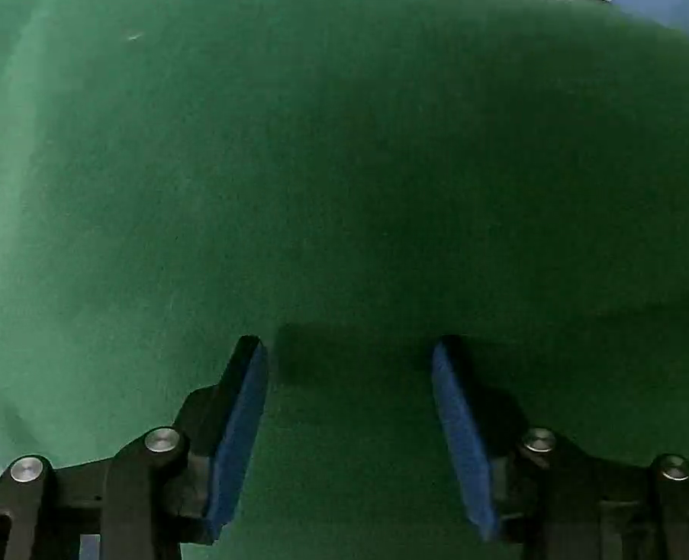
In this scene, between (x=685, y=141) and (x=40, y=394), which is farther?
(x=40, y=394)

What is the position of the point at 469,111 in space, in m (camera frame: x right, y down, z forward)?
(0.027, -0.035, 0.093)

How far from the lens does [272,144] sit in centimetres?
10.4

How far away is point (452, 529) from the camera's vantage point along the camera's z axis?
108 mm

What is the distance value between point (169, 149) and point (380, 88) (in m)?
0.06

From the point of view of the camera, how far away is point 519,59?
88 mm

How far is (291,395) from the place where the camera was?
0.11 meters

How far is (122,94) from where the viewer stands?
0.11m

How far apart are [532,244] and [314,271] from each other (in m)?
0.05

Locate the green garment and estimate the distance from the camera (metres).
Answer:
[391, 155], 0.098 metres

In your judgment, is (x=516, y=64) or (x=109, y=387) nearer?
(x=516, y=64)

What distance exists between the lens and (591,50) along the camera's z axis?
0.273 feet

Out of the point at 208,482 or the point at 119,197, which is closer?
the point at 208,482

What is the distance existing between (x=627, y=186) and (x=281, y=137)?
7.9 cm

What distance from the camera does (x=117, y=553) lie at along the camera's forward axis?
50 millimetres

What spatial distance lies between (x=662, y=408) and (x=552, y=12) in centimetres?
9.8

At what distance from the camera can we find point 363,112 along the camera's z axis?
9.8 cm

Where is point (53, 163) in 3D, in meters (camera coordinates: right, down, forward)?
(-0.092, -0.034, 0.123)
